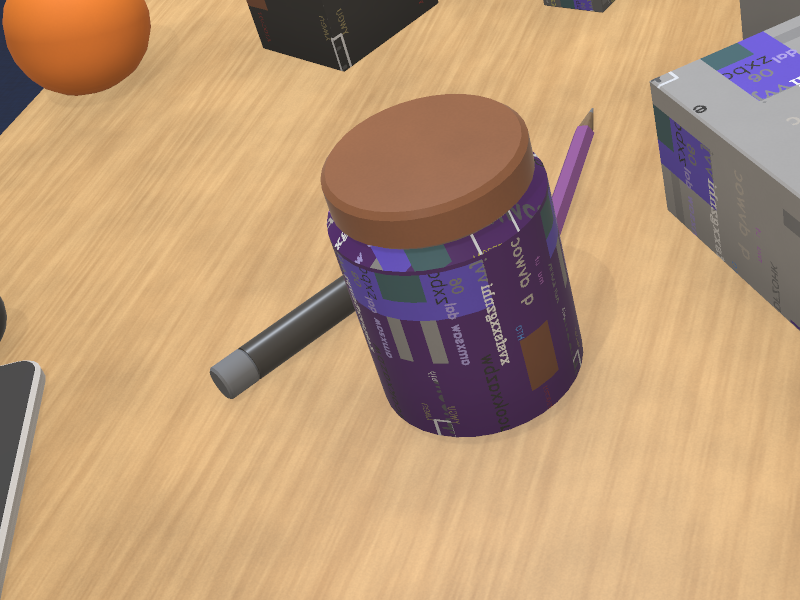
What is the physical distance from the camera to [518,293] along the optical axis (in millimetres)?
412

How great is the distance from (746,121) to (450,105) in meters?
0.107

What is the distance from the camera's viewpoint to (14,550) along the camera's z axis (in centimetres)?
46.7

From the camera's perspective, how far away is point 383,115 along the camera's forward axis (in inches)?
17.16

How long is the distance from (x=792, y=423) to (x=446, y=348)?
119 millimetres

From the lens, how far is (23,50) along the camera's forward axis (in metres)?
0.697

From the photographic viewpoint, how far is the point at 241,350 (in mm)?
500

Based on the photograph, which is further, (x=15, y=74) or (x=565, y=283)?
(x=15, y=74)

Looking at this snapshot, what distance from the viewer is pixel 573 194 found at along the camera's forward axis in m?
0.541

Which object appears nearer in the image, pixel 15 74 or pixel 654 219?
pixel 654 219

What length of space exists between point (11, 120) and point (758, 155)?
2.109 meters

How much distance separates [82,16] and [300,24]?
0.119 m

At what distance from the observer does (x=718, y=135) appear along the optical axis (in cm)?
44.7

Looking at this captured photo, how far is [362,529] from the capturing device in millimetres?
433

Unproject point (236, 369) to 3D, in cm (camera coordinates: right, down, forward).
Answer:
(-6.4, 2.7, 49.4)

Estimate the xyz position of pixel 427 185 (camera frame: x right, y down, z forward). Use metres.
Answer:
(0.009, -0.036, 0.397)

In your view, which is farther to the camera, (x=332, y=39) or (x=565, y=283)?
(x=332, y=39)
